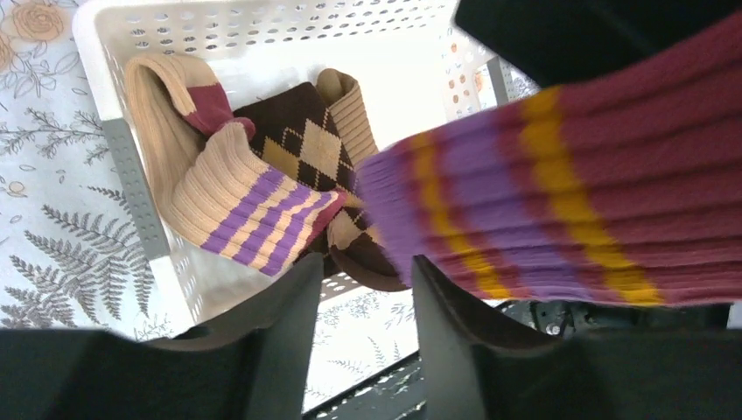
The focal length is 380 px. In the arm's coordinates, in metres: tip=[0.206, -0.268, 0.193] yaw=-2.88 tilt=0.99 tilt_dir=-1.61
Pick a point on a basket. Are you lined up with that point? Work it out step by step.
Basket: at (266, 43)
Going straight down, the gripper lands at: (294, 249)
Error right in the picture ≈ -0.017 m
Error up in the picture ≈ 0.163 m
Picture right, in the arm's axes = (cos(yaw), sin(yaw)) = (cos(-2.88), sin(-2.88)) = (-0.966, -0.259)
Picture up, in the arm's axes = (-sin(yaw), cos(yaw)) = (0.259, -0.966)
Move = error right * picture right + error up * picture up = -0.017 * (-0.966, -0.259) + 0.163 * (0.259, -0.966) = (0.059, -0.153) m
Target = tip + move = (0.206, -0.268) + (0.059, -0.153) = (0.265, -0.421) m
Length of the move = sqrt(0.059^2 + (-0.153)^2) = 0.164 m
Lined up (within 0.02 m)? 0.164 >= 0.02, so no
